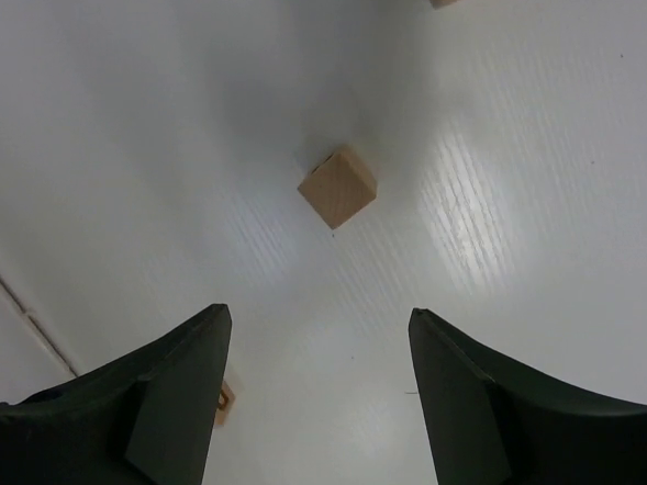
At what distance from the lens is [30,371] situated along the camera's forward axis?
328mm

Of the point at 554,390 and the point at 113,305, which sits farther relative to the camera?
the point at 113,305

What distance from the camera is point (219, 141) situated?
0.247m

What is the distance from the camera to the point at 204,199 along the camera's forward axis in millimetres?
262

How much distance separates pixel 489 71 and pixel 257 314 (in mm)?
197

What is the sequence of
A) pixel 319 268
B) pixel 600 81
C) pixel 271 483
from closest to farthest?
pixel 600 81
pixel 319 268
pixel 271 483

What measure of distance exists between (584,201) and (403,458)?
0.219 m

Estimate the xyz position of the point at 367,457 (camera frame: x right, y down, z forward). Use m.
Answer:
(0.033, 0.163, 0.323)

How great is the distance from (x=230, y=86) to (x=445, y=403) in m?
0.197

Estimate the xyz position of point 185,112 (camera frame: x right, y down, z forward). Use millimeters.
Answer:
(-78, -73, 244)

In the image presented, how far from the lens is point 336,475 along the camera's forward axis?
0.334m

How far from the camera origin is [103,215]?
27.4cm

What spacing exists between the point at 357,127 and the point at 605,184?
5.35 inches

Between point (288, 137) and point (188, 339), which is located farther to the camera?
point (288, 137)

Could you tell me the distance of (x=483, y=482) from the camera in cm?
7.9

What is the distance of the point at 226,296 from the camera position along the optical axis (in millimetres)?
285

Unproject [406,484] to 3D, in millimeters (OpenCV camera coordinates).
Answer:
(65, 188, 328)

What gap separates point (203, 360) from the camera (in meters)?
0.115

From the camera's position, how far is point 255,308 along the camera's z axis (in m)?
0.286

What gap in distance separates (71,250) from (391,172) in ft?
0.708

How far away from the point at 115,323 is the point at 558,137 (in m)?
0.303

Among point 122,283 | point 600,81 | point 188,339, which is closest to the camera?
point 188,339

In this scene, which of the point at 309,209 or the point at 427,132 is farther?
the point at 309,209
